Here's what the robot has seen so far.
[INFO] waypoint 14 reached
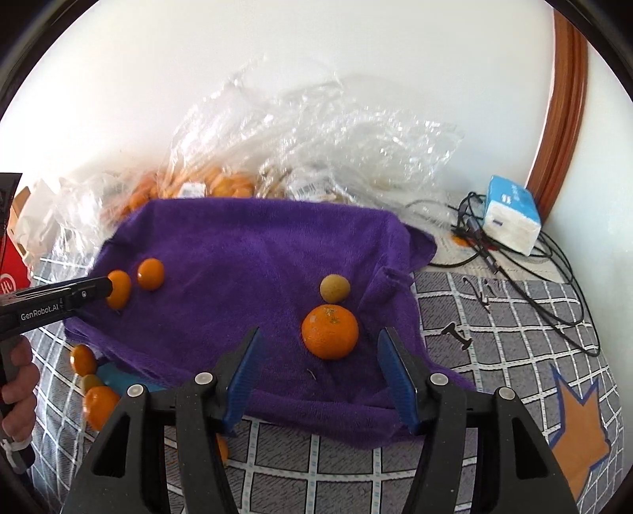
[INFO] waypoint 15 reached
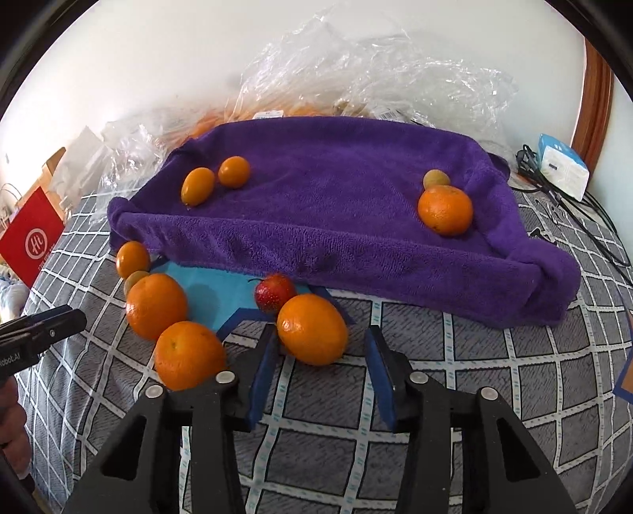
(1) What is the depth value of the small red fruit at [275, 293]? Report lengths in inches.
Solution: About 5 in.
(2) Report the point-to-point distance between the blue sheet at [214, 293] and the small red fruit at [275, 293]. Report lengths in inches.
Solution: Somewhere around 2 in.
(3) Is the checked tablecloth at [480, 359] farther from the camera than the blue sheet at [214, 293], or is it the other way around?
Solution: The blue sheet is the more distant one.
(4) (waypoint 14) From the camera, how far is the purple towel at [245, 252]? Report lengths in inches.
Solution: That's 10 in.
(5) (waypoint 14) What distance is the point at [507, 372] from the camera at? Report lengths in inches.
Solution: That's 6 in.
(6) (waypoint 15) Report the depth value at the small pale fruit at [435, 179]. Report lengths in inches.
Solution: Somewhere near 7 in.
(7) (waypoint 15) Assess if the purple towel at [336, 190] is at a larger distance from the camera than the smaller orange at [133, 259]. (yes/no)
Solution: Yes.
